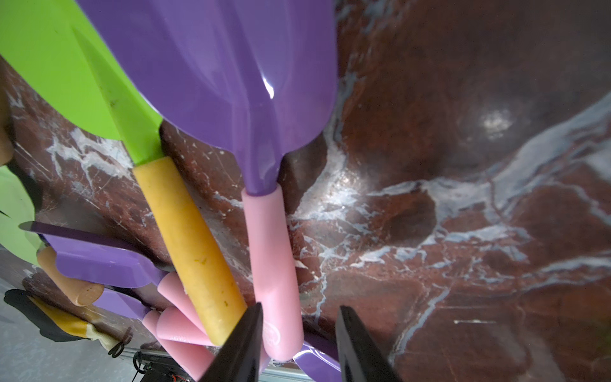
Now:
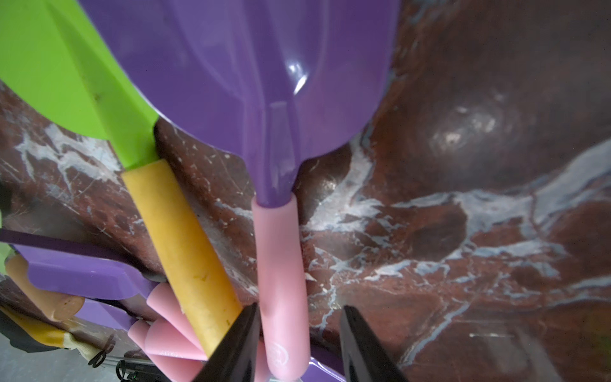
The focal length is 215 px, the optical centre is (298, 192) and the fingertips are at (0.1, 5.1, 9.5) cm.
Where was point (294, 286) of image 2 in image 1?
[284, 269]
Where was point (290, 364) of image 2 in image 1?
[282, 344]
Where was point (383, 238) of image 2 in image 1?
[363, 226]
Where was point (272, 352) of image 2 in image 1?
[266, 332]
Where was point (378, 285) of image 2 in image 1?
[363, 271]
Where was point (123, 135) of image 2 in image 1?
[134, 136]
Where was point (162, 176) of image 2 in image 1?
[167, 171]
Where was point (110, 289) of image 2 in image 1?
[126, 278]
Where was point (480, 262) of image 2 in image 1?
[453, 247]
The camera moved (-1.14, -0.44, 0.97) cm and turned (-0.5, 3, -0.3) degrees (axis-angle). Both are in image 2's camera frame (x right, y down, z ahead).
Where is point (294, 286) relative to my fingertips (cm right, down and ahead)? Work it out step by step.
Match in image 1: (284, 269)
Lens distortion: small
Without the rotation = (284, 269) rotated by (0.5, -3, 0.3) degrees = (272, 267)
Parallax in x = 272 - 294 = -22 px
Pixels from centre = 272 - 298 = -26 px
Depth = (focal length * move right - pixels from centre * move ahead) / parallax = (215 * (-1.14) - (-26) * 0.97) / (-22) = (-245.1 - (-25.22)) / (-22) = -219.88 / (-22) = 10.0 cm
Right of the camera ≈ -0.2 cm
Down from the camera ≈ 4.1 cm
From the fingertips = (right, down, depth) - fingertips = (-0.2, 4.1, 10.0) - (0.1, 5.1, 9.5) = (-0.3, -1.0, 0.5) cm
Between the fingers? maybe
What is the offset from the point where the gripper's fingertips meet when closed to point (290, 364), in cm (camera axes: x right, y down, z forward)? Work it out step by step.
Match in image 1: (282, 344)
Lens distortion: small
Without the rotation = (282, 344) rotated by (0.5, -3, 0.3) degrees = (270, 342)
Parallax in y = 342 - 364 = -22 px
Pixels from centre = 342 - 192 = 150 px
Depth = (focal length * move down - pixels from centre * move ahead) / parallax = (215 * (-0.44) - 150 * 0.97) / (-22) = (-94.6 - 145.5) / (-22) = -240.1 / (-22) = 10.9 cm
Right of the camera ≈ -0.4 cm
Down from the camera ≈ 8.1 cm
From the fingertips = (right, down, depth) - fingertips = (-0.4, 8.1, 10.9) - (0.1, 5.1, 9.5) = (-0.5, 3.0, 1.4) cm
Between the fingers? no
